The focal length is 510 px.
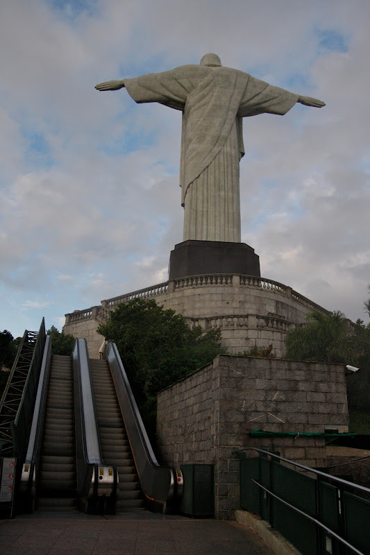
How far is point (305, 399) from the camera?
10570mm

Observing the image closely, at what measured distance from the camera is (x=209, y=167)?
3180 centimetres

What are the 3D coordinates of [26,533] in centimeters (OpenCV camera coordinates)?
(-228, 366, 728)

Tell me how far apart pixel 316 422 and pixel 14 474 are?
5998mm

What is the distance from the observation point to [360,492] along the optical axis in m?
11.3

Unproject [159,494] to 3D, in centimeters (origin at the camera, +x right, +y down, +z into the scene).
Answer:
(-54, 455, 1062)

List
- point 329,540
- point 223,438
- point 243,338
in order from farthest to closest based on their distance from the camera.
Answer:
point 243,338
point 223,438
point 329,540

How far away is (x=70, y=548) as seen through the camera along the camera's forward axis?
21.0 ft

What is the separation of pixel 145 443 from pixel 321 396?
14.8 ft

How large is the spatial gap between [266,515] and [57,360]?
48.4ft

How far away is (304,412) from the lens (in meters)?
10.5

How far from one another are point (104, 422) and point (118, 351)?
5586 mm

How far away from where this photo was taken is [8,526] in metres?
7.80

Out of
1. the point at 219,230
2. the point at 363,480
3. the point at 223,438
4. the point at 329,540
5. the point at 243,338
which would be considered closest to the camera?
the point at 329,540

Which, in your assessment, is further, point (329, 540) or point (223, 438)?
point (223, 438)

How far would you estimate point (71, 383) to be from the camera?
720 inches

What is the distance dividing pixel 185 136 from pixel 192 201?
16.9 ft

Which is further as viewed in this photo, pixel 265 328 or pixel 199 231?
pixel 199 231

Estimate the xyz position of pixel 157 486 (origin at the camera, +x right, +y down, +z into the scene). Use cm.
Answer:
(-58, 445, 1080)

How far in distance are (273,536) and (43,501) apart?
6566 mm

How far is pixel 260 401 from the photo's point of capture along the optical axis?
10.2 m

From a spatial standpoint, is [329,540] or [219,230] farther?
[219,230]

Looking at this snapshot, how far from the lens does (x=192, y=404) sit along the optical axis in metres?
11.9
